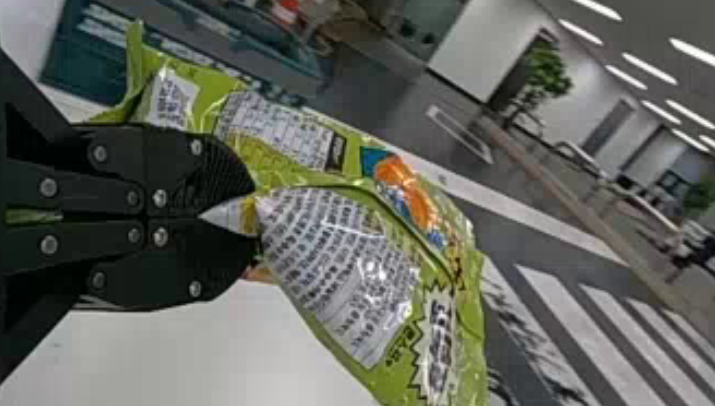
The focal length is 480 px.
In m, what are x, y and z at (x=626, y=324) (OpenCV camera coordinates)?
(2.289, 1.031, 3.795)

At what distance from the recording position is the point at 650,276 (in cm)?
556.5

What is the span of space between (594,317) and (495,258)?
3.183 feet

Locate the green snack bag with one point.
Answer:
(341, 269)

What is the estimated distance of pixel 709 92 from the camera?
709.7 centimetres

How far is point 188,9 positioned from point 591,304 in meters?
3.922

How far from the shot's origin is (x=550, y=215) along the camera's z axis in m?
5.759

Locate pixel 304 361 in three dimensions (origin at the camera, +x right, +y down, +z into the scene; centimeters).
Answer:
(-5.0, 14.9, 44.9)

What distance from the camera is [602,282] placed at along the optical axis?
4.460m

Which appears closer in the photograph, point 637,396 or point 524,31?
point 637,396

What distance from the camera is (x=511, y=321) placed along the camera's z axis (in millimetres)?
2578

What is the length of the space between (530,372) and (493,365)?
27.8 cm

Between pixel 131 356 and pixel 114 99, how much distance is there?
37.2 centimetres

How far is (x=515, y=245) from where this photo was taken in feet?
12.557

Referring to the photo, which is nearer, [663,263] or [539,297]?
[539,297]

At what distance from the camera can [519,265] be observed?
3457 mm

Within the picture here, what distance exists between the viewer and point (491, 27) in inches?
379.62

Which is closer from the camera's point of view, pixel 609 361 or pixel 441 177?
pixel 609 361
